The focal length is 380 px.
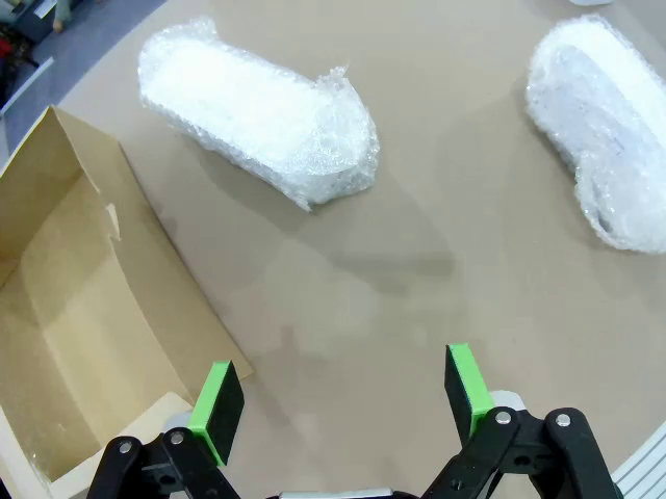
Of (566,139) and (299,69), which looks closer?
(566,139)

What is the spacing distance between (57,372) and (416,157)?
367mm

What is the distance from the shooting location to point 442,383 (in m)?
0.23

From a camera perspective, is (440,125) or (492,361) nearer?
(492,361)

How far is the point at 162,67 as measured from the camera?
19.9 centimetres

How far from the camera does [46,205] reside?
282 mm

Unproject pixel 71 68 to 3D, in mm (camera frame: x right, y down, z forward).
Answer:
(-1452, -1029, 1521)

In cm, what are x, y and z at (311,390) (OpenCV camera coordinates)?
(-1.7, 9.2, 24.7)

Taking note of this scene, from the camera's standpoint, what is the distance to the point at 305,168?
0.18m

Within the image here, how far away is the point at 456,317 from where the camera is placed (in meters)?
0.24

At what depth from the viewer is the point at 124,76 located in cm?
30.5

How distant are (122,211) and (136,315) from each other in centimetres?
9.0

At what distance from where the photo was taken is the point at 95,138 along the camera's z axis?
0.25m

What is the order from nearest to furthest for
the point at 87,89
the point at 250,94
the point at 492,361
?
the point at 250,94, the point at 492,361, the point at 87,89

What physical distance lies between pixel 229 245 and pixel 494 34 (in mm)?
268

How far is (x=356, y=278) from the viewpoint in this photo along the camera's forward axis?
250 millimetres

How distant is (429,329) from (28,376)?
0.34 meters
